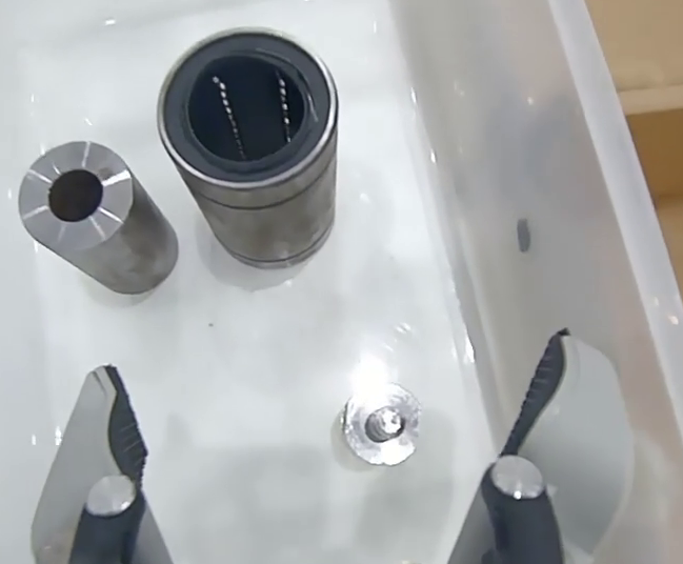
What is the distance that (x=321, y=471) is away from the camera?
7.37 inches

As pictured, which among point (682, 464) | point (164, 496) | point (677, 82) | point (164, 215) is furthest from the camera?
point (164, 215)

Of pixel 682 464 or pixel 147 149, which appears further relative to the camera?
pixel 147 149

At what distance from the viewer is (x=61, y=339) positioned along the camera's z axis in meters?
0.199

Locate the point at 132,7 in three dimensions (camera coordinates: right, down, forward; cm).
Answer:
(-9.0, -11.7, 22.9)

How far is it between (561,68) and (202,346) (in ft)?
0.497

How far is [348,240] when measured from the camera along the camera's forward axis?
21.2cm

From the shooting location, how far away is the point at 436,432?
0.628 feet

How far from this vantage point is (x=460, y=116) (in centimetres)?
19.9

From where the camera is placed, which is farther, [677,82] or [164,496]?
[164,496]

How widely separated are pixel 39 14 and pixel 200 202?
136 mm

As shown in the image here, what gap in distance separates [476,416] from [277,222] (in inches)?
4.17

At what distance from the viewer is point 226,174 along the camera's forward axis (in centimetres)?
14.4

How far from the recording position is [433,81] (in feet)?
0.723

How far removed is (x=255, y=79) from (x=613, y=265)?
114 millimetres

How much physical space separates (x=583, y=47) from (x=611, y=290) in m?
0.057

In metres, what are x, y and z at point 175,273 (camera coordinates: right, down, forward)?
(-0.068, -0.003, 0.208)

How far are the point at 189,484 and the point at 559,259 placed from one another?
15.2 centimetres

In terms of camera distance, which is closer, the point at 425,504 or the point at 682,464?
the point at 682,464

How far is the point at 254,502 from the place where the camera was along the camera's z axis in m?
0.184

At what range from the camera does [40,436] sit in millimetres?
185

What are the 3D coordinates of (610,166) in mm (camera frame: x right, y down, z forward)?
(59, -25, 114)

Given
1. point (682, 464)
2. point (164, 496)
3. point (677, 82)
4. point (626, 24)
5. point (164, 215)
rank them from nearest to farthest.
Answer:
1. point (682, 464)
2. point (677, 82)
3. point (164, 496)
4. point (164, 215)
5. point (626, 24)
